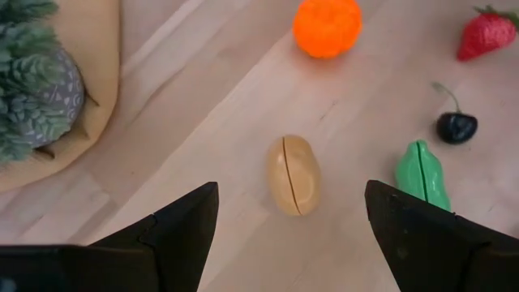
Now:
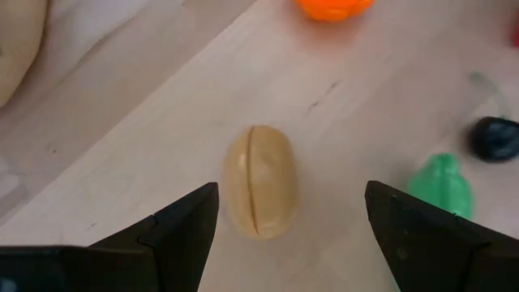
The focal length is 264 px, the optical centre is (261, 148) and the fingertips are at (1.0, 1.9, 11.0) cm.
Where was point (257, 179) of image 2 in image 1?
[293, 171]
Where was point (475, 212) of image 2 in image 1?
[446, 179]
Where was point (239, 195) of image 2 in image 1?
[281, 185]
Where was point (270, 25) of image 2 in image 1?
[282, 65]
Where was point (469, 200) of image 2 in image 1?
[440, 172]
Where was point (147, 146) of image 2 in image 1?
[204, 159]
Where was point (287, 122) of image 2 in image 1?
[304, 132]
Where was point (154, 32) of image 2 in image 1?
[199, 77]
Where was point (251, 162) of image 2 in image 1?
[287, 160]
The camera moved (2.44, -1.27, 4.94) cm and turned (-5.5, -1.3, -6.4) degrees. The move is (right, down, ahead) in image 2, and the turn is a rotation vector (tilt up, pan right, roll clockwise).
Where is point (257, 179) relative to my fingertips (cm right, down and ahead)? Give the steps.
In image 1: (293, 171)
Lens distortion: small
With the camera's turn undone = (293, 171) rotated by (5.5, 1.3, 6.4) degrees = (298, 149)
Shift in x = 298 − 257 = 41 px
Pixels from centre = 298 − 261 = 37 px
Depth = (focal length × move right − pixels from centre × move ahead) ÷ shift = (264 × 2.44 − 37 × 4.94) ÷ 41 = (644.16 − 182.78) ÷ 41 = 461.38 ÷ 41 = 11.3 cm
Right of the camera = (x − centre x) × depth ÷ focal length = (257 − 261) × 11.3 ÷ 264 = -0.2 cm
Down from the camera = (y − centre y) × depth ÷ focal length = (179 − 148) × 11.3 ÷ 264 = 1.3 cm
From the fingertips = (right, down, depth) − fingertips = (-0.2, 1.3, 11.3) − (1.0, 1.9, 11.0) = (-1.2, -0.6, 0.3) cm
If I closed now, would that point be between the fingertips? yes
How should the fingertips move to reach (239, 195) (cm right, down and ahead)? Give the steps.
In image 1: (281, 185)
Lens distortion: small
With the camera's turn undone = (281, 185) rotated by (5.5, 1.3, 6.4) degrees = (284, 162)
Shift in x = 284 − 239 = 45 px
Pixels from centre = 284 − 261 = 23 px
Depth = (focal length × move right − pixels from centre × move ahead) ÷ shift = (264 × 2.44 − 23 × 4.94) ÷ 45 = (644.16 − 113.62) ÷ 45 = 530.54 ÷ 45 = 11.8 cm
Right of the camera = (x − centre x) × depth ÷ focal length = (239 − 261) × 11.8 ÷ 264 = -1.0 cm
Down from the camera = (y − centre y) × depth ÷ focal length = (195 − 148) × 11.8 ÷ 264 = 2.1 cm
From the fingertips = (right, down, depth) − fingertips = (-1.0, 2.1, 11.8) − (1.0, 1.9, 11.0) = (-2.0, 0.2, 0.8) cm
If I closed now, would that point be between the fingertips? maybe
